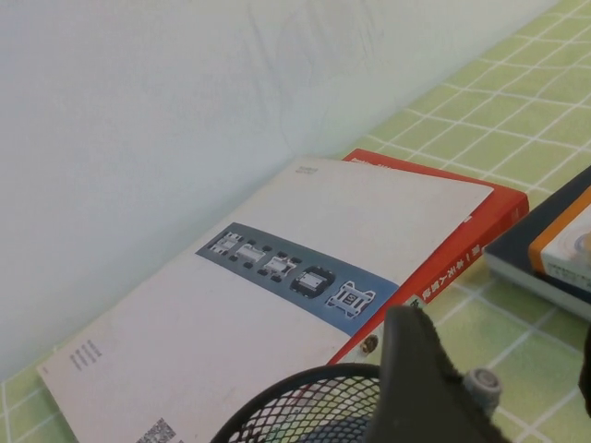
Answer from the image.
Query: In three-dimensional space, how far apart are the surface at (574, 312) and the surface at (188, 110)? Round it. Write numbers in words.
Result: thirty-two centimetres
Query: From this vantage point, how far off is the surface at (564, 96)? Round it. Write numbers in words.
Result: forty-five centimetres
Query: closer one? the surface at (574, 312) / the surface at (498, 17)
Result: the surface at (574, 312)
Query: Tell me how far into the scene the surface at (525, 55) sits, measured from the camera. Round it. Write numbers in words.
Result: fifty-three centimetres
